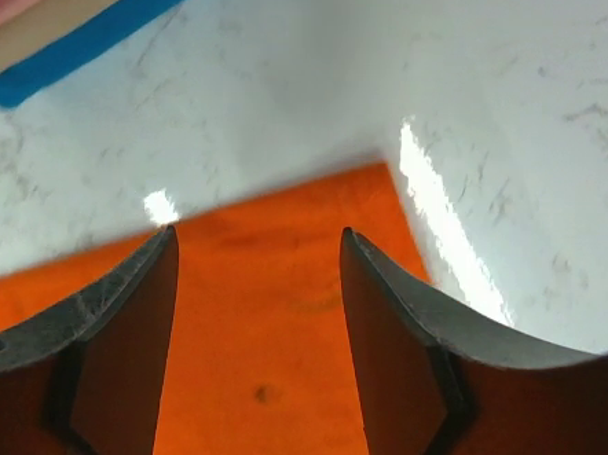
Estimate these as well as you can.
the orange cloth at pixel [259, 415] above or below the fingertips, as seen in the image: below
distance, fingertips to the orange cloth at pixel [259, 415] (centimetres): 9.9
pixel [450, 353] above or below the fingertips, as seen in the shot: below
